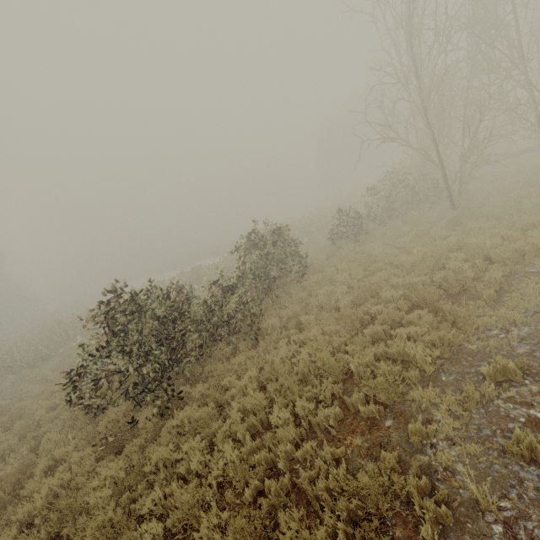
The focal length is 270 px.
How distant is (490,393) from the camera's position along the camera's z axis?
443cm

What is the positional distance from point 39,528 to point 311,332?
7.01m

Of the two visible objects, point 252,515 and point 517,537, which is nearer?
point 517,537

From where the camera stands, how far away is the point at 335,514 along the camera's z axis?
359cm

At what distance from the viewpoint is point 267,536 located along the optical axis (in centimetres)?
379

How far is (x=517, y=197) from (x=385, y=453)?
541 inches

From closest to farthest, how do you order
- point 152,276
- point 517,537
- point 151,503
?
point 517,537 → point 151,503 → point 152,276

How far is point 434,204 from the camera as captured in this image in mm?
16359

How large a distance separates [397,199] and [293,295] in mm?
10709

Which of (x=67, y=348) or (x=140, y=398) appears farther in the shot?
(x=67, y=348)

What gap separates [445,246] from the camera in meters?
9.30

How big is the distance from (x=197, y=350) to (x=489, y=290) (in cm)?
793

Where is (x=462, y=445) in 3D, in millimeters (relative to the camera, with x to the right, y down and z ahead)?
(2750, 2510, 3852)

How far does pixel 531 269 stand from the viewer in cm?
725

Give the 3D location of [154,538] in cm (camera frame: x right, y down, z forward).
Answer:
(-177, 414, 416)

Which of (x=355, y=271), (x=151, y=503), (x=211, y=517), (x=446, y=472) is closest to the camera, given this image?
(x=446, y=472)

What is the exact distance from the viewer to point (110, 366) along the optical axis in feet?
21.9

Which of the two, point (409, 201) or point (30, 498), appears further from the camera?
point (409, 201)

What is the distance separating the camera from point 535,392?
421 cm
